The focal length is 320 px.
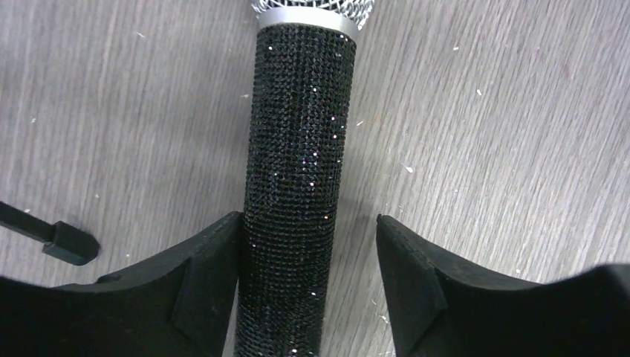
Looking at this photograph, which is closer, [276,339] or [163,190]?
[276,339]

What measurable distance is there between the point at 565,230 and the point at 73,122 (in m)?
0.25

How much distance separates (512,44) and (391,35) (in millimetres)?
58

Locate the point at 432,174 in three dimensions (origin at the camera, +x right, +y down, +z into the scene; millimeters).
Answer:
(57, -3, 157)

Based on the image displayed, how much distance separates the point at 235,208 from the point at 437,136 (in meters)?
0.10

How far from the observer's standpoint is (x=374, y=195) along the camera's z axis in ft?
0.52

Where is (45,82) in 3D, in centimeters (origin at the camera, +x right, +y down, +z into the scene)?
(-12.7, -4.6, 15.0)

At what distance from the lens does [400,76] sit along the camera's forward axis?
152 mm

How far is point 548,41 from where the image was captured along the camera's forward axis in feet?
0.49

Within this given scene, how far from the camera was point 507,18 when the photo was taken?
149mm

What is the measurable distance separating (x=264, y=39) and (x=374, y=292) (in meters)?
0.13

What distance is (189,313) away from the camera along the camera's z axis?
84 millimetres

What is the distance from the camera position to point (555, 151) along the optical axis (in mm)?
156

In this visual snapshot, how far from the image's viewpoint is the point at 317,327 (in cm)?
13.0

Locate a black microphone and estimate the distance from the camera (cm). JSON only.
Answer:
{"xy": [298, 149], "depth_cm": 11.3}

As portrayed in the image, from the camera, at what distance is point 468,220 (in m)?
0.16

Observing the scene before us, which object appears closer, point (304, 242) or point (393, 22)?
point (304, 242)
